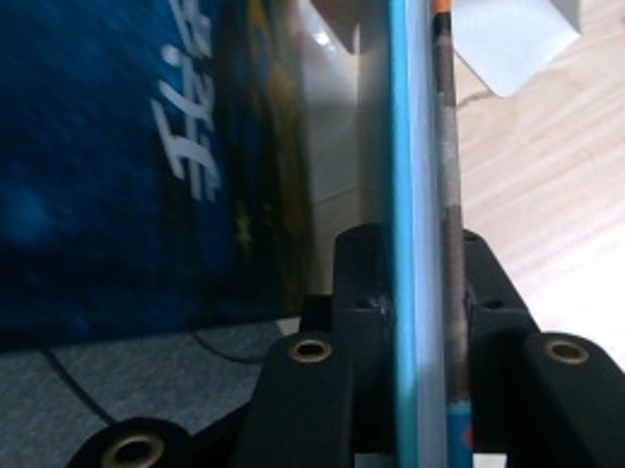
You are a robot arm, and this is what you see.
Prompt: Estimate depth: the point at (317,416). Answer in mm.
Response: 60

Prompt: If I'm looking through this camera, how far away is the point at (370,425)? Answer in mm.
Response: 79

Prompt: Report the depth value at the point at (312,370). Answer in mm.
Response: 69

